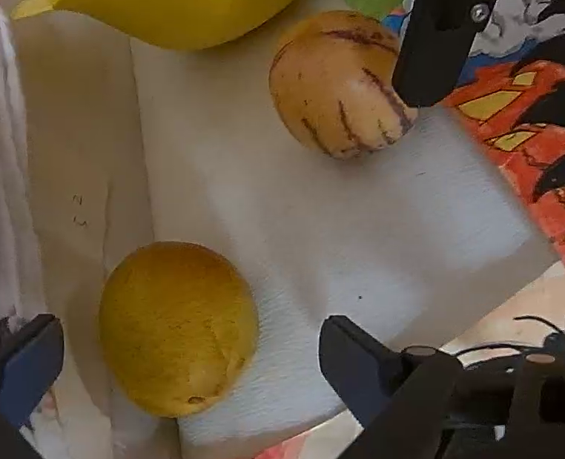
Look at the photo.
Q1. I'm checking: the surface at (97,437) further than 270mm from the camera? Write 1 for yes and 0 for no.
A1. 0

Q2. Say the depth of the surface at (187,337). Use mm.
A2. 165mm.

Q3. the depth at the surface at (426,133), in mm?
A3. 180mm.

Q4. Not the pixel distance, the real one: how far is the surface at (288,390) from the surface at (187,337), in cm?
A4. 3.9cm.

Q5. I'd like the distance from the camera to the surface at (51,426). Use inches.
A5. 5.3in.

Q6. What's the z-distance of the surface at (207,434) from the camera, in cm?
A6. 18.9cm.

